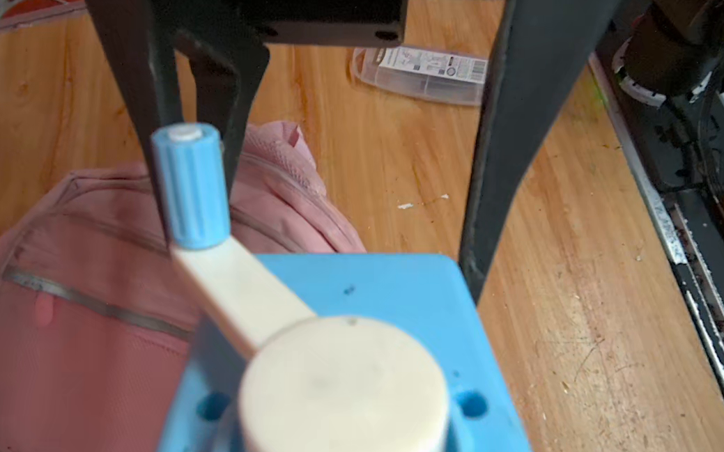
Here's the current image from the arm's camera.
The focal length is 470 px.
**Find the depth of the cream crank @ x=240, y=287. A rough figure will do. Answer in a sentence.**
That's 8 cm.

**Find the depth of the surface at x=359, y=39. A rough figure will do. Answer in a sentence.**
That's 15 cm.

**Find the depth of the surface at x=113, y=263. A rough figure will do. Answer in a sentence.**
That's 27 cm.

